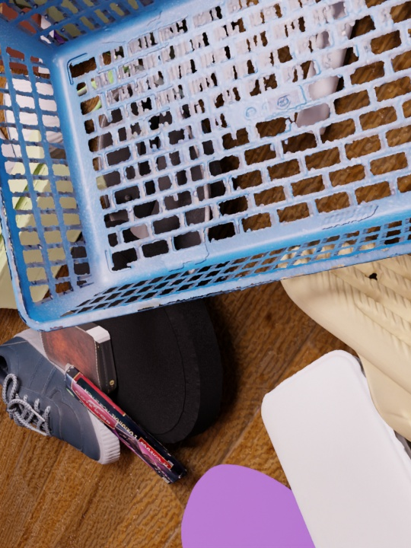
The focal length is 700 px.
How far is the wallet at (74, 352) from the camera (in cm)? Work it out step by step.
Edges: (45, 354), (113, 354)
Real size ~ 7.2 cm
Size in pixels = 113 - 45 = 68 px
Distance = focal length * real size / size in pixels = 700 * 7.2 / 68 = 74.1 cm
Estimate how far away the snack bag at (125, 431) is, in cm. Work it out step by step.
Edges: (65, 374), (180, 479)
Real size ~ 15.6 cm
Size in pixels = sqrt((180 - 65)**2 + (479 - 374)**2) = 156 px
Distance = focal length * real size / size in pixels = 700 * 15.6 / 156 = 70.0 cm
